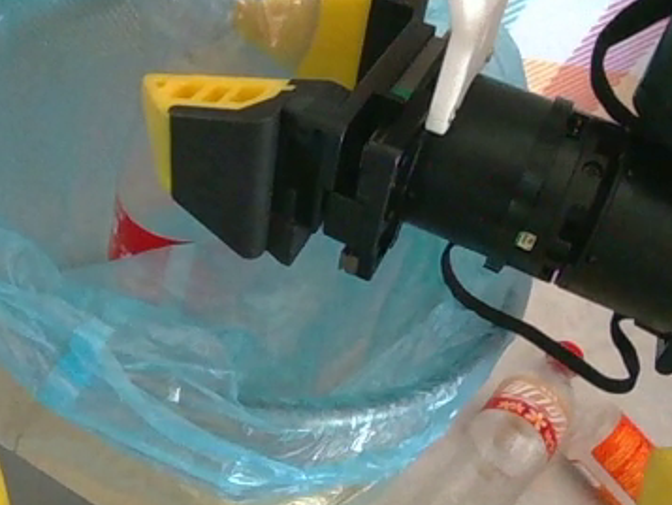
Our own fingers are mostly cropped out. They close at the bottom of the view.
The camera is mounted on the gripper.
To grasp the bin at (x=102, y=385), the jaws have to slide left.
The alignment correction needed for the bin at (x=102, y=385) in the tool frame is 6.1 centimetres left and 6.3 centimetres down.
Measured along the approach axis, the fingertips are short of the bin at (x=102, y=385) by 9.6 centimetres.
